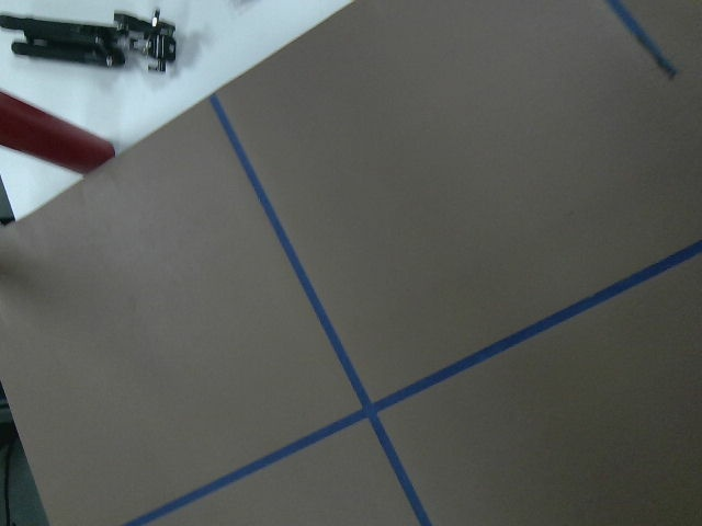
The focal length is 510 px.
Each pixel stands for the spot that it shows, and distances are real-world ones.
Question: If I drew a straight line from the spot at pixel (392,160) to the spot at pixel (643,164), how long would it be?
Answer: 232 mm

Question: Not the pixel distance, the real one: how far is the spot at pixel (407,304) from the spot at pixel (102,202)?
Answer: 383 mm

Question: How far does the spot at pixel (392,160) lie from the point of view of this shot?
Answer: 523 mm

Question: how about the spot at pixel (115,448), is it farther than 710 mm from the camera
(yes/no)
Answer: No

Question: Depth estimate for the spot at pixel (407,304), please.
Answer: 503 mm

